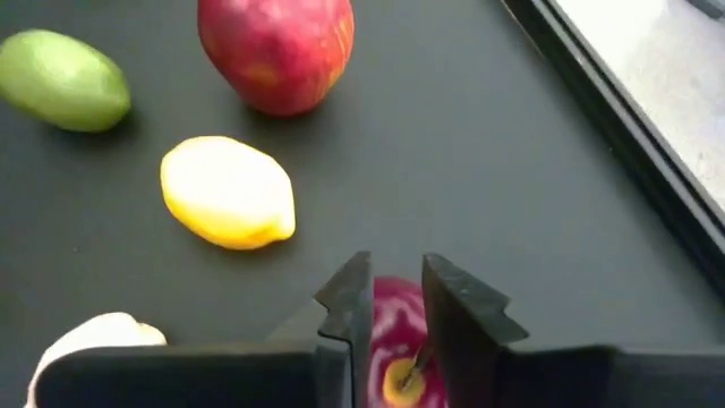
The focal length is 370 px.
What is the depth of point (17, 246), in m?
0.18
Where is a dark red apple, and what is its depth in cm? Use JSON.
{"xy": [275, 41], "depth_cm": 15.9}
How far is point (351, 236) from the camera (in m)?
0.20
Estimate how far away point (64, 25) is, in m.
0.24
